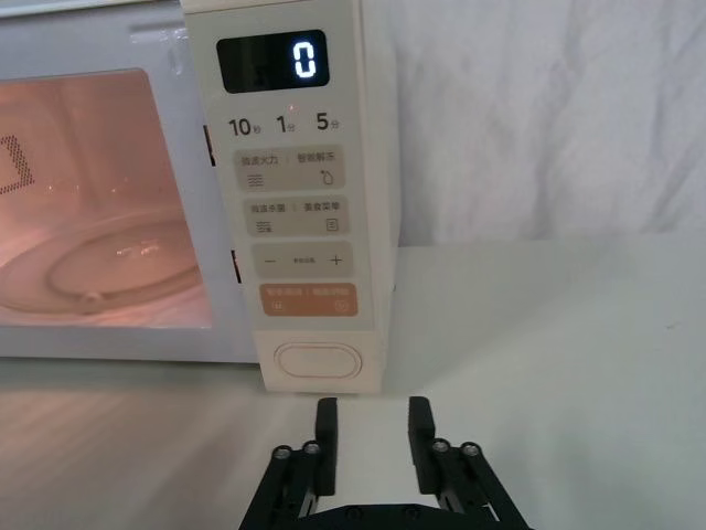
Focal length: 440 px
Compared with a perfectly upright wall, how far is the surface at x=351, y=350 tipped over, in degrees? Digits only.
0
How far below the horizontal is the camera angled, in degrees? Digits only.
26
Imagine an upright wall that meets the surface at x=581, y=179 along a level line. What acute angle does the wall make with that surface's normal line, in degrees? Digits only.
88
